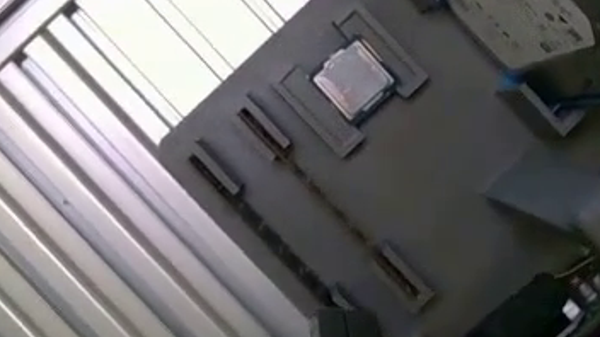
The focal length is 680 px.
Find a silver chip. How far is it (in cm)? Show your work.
Position in the image: (353, 77)
Edge pixels: (331, 55), (375, 102)
Apparent size = √((375 - 331)² + (102 - 55)²) = 64 px
Actual size ≈ 3.4 cm
Depth = focal length · actual size / apparent size = 680 · 3.4 / 64 = 36.1 cm
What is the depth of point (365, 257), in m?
0.371
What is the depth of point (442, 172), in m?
0.372
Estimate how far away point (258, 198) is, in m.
0.370
